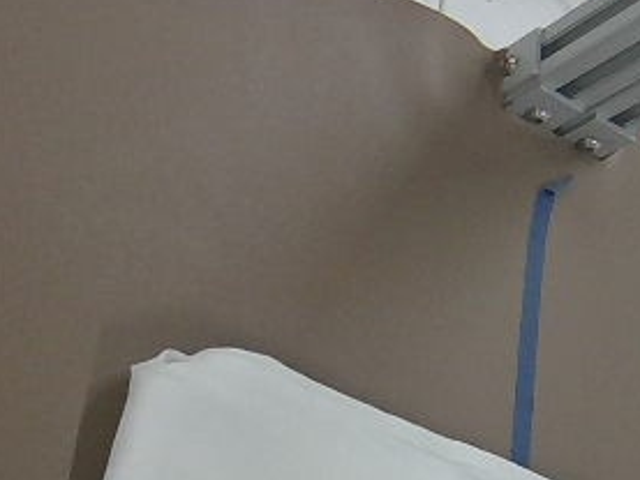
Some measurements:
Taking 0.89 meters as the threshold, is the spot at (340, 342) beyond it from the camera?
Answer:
No.
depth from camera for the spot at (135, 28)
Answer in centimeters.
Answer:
I'd estimate 40.3 centimeters.
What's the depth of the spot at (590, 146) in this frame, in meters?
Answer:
Its depth is about 0.513 meters.
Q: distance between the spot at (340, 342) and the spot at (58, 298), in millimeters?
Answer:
About 113 millimeters, straight-line.
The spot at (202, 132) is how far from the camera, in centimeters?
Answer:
Estimated at 40.5 centimeters.
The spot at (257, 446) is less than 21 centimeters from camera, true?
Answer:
No.
